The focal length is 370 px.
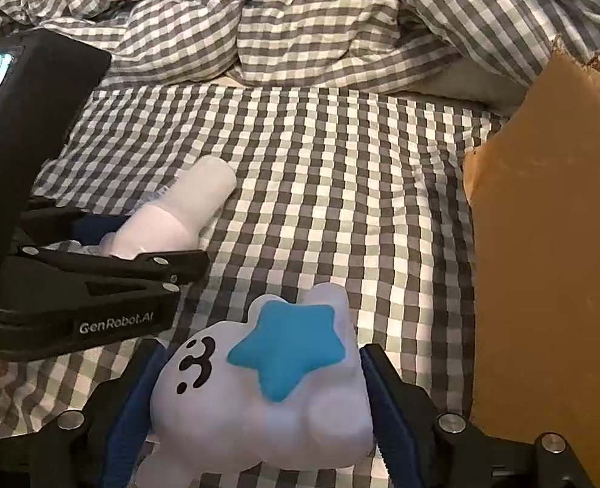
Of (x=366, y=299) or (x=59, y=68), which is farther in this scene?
(x=366, y=299)

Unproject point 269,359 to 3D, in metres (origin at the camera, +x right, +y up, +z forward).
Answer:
(-0.006, -0.026, 0.080)

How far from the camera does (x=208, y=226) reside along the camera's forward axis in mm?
257

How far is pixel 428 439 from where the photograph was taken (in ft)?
0.233

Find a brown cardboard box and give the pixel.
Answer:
(596, 298)

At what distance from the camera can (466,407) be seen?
177 millimetres

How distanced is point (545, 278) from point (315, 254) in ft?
0.479

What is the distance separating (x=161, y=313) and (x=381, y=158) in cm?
22.9

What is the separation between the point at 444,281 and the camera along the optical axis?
22.8 centimetres

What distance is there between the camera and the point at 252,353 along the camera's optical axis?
84 millimetres

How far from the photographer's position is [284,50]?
33.7 cm

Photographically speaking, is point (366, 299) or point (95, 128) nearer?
point (366, 299)

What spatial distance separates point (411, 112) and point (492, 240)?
0.666 feet

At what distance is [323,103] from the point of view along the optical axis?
334 millimetres

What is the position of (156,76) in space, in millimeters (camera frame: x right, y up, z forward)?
(-153, 185, 361)

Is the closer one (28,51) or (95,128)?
(28,51)

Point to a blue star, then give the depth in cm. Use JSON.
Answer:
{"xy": [268, 388], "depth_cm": 7.6}

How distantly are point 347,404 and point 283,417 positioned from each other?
1.4 cm

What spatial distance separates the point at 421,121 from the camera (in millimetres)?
328
